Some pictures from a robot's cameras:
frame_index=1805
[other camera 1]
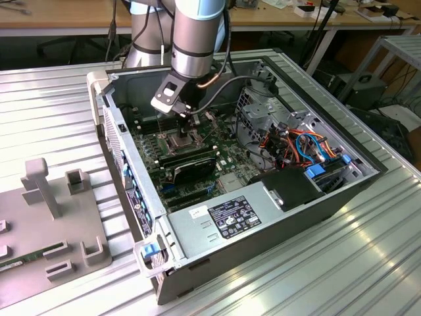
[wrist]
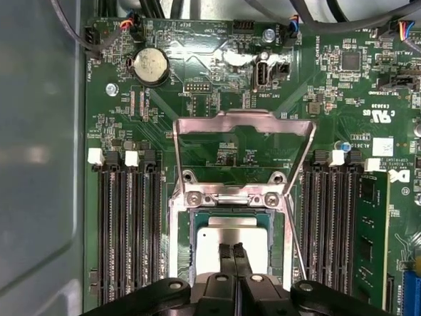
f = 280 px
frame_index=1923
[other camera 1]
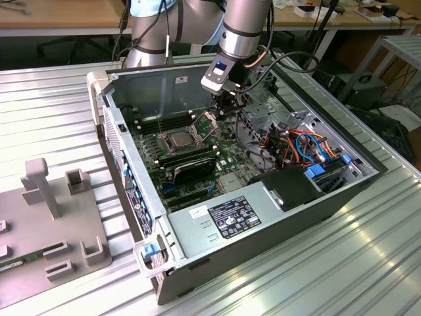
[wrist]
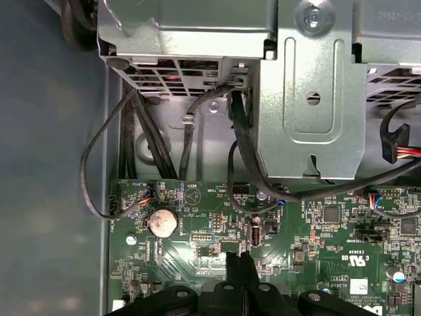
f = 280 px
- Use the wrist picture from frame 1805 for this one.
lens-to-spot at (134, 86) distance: 17 cm
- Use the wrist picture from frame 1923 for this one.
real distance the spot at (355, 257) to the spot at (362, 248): 1 cm
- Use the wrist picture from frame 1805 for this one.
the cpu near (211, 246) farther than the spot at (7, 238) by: 6 cm
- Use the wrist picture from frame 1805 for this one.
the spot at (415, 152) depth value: 18 cm
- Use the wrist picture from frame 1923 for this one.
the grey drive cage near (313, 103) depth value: 12 cm
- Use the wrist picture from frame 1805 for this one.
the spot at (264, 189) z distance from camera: 17 cm
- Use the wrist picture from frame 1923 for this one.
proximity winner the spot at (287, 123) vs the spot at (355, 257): the spot at (287, 123)
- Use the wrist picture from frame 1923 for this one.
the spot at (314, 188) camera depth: 21 cm
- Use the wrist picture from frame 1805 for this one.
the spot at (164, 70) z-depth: 17 cm
